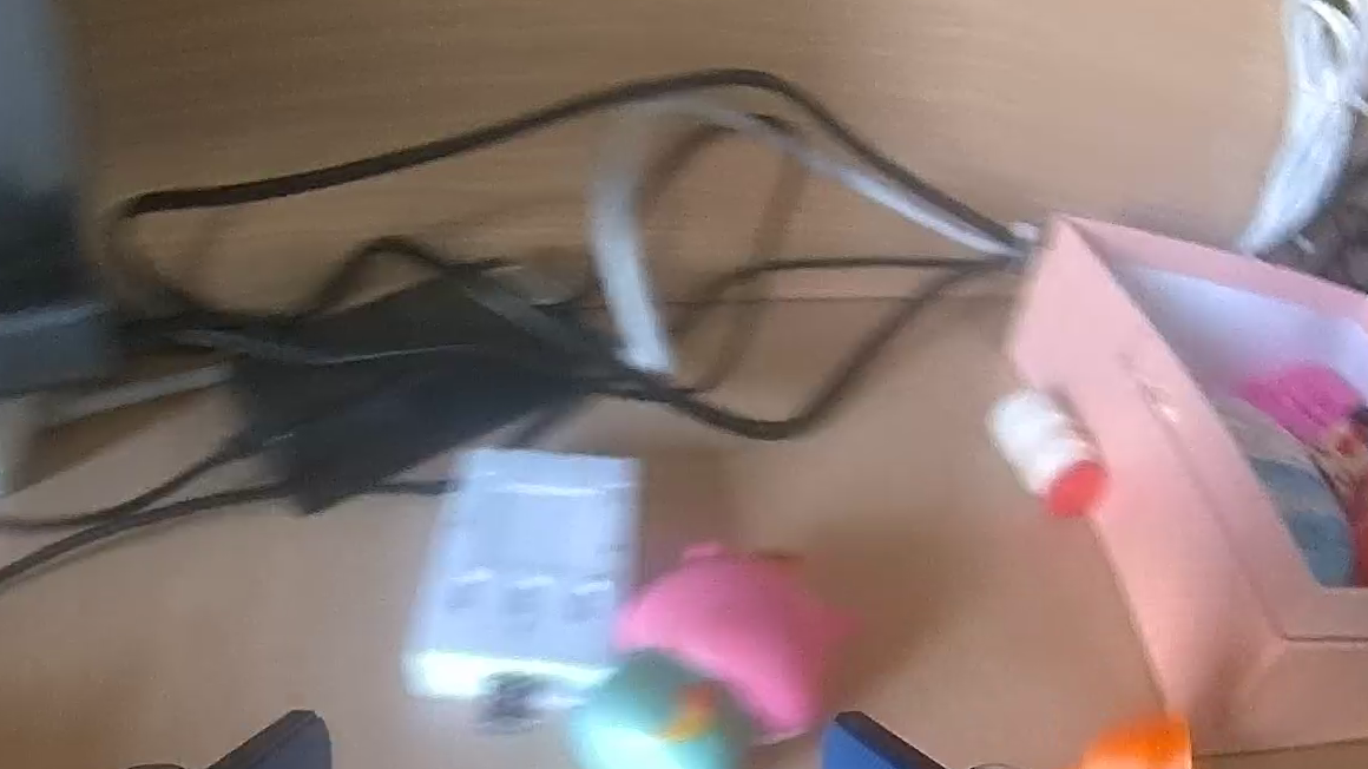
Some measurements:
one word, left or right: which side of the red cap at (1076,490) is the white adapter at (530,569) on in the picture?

left

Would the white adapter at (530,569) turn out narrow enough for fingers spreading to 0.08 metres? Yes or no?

yes

